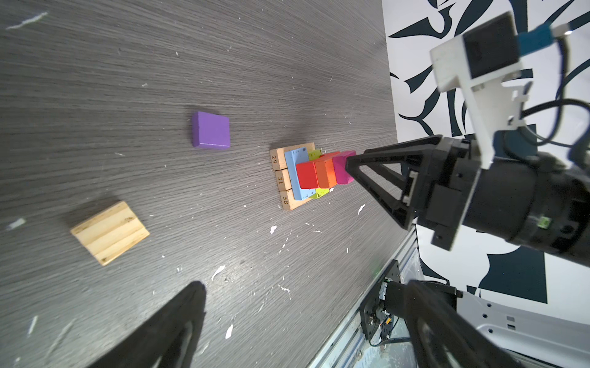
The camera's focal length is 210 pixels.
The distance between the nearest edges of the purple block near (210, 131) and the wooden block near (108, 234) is 7 cm.
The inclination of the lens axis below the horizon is 45°.
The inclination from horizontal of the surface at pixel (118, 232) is 0°.
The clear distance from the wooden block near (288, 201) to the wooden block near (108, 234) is 14 cm.
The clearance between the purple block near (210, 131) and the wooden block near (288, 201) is 9 cm.
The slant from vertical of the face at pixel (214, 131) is 89°.
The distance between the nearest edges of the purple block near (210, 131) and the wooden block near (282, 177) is 7 cm.
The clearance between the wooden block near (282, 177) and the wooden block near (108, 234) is 14 cm.
